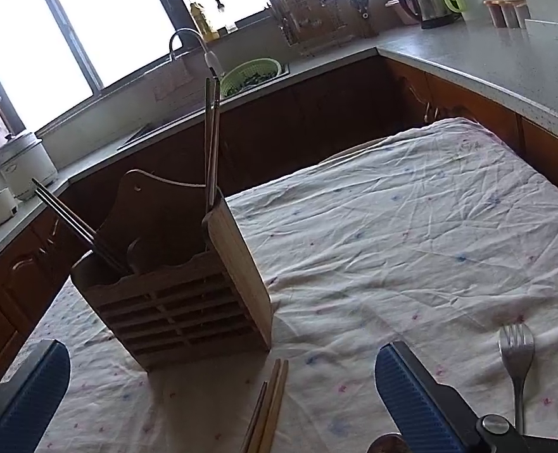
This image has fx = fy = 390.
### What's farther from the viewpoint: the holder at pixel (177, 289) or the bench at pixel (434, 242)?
bench

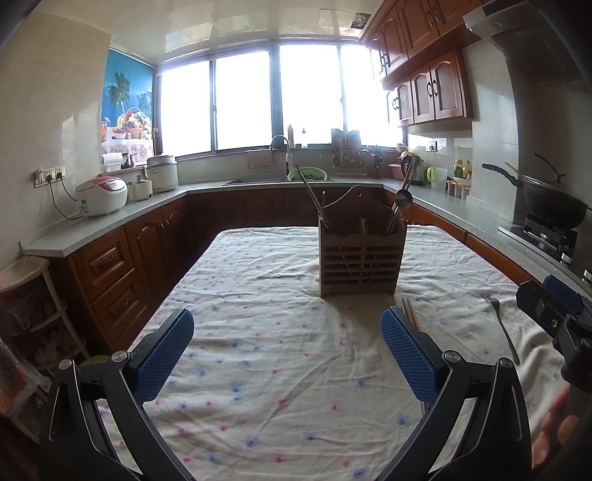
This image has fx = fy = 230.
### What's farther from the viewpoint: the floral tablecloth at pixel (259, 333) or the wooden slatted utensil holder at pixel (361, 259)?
wooden slatted utensil holder

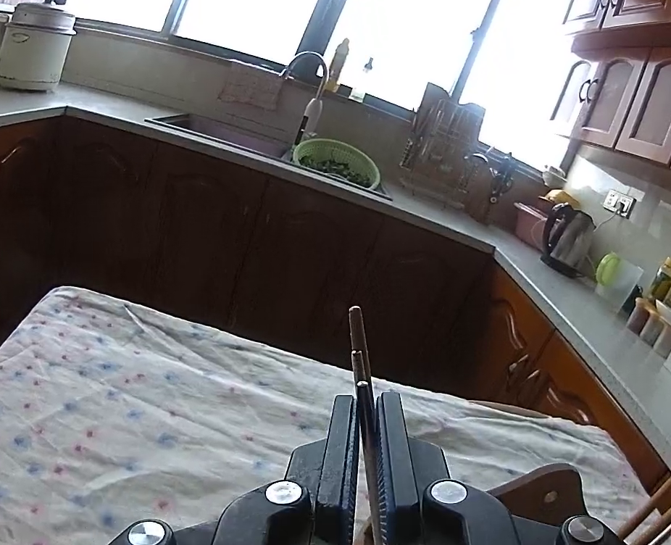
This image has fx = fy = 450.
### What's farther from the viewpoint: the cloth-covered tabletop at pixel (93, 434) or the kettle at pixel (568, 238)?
kettle

